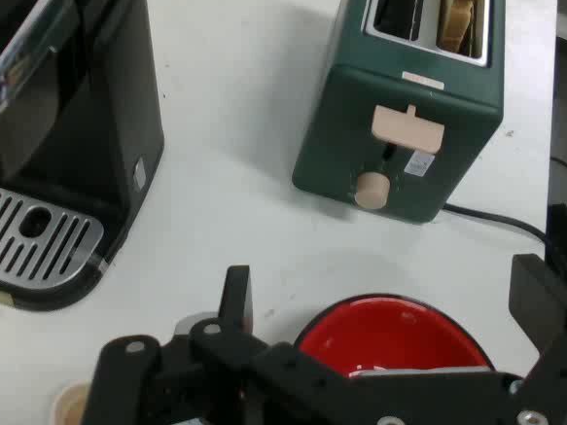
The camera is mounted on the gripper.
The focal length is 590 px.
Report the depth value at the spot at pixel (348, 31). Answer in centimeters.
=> That's 42.4 centimeters.
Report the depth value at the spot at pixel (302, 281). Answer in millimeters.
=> Depth: 491 millimeters.
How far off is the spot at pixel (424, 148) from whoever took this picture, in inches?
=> Roughly 15.7 inches.
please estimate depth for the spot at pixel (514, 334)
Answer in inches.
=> I'd estimate 19.7 inches.
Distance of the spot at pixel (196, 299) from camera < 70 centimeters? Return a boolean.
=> True
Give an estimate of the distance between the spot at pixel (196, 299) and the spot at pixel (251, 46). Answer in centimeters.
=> Estimated: 29.3 centimeters.
